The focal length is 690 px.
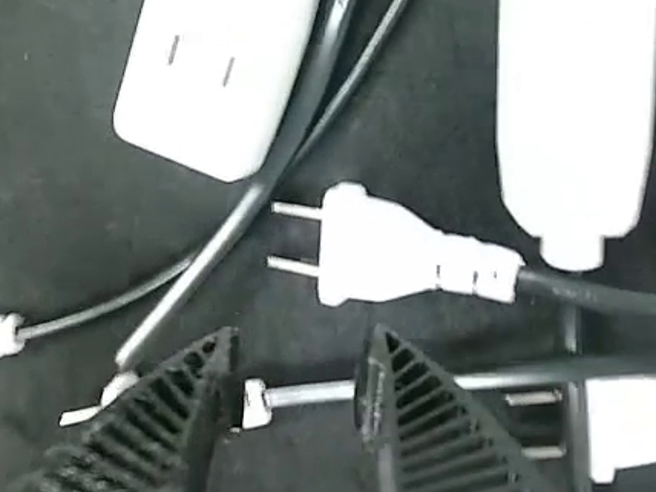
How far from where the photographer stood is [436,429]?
10.2 cm

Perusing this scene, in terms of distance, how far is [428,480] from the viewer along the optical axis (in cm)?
9.3

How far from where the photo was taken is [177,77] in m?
0.133

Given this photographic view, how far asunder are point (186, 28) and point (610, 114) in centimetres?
7.7

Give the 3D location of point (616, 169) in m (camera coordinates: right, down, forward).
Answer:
(0.049, -0.013, 0.121)

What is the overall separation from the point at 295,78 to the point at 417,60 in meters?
0.025

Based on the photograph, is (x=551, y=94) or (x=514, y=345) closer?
(x=551, y=94)

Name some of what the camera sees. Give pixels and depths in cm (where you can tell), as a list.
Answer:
- thin cable (301, 391)
- white plug (391, 250): 13.6 cm
- white outlet block (221, 36): 13.0 cm

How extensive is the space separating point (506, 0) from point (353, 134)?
0.042m

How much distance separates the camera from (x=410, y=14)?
142 mm

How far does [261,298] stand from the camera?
16.2 centimetres

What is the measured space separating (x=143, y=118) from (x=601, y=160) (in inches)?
3.33

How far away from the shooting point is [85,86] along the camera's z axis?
6.31 inches

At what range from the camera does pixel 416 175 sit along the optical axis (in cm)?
14.9

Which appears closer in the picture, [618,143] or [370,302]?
[618,143]

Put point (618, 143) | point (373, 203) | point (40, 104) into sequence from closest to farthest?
point (618, 143), point (373, 203), point (40, 104)

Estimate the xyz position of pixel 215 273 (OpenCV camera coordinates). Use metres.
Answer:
(-0.027, 0.007, 0.163)

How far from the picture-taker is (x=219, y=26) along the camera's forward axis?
13.0cm
